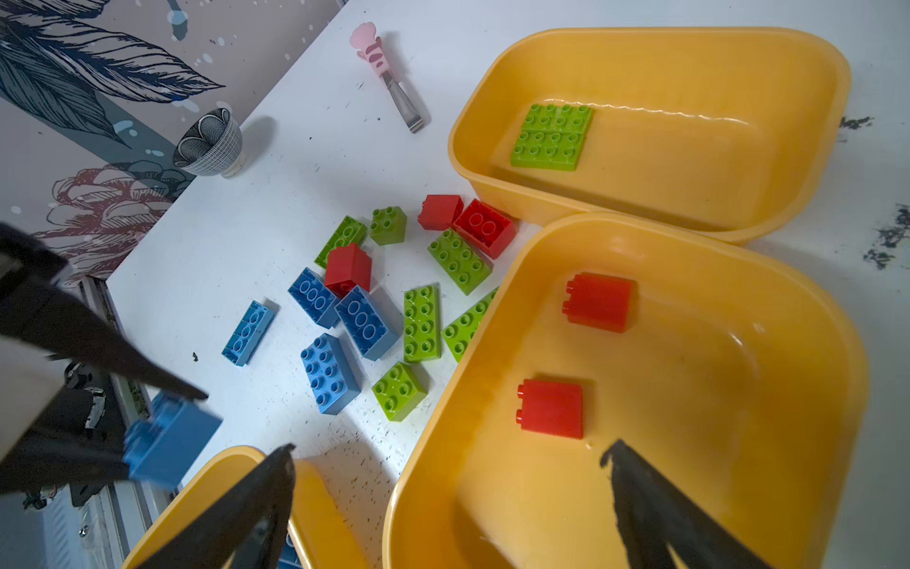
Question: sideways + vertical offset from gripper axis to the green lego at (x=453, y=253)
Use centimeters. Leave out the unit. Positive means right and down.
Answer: [0.3, 3.0]

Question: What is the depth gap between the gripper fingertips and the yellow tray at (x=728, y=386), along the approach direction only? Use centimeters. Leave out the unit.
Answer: 8.6

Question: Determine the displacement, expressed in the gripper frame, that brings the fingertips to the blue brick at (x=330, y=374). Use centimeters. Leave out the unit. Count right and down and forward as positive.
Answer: [-10.7, 11.1, 15.7]

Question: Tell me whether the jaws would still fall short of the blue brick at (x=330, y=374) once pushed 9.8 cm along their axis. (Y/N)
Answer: Y

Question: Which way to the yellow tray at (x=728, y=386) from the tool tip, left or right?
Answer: right

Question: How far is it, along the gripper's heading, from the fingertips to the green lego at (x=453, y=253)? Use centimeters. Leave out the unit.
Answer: 22.1

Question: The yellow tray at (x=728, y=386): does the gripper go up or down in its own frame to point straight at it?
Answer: down

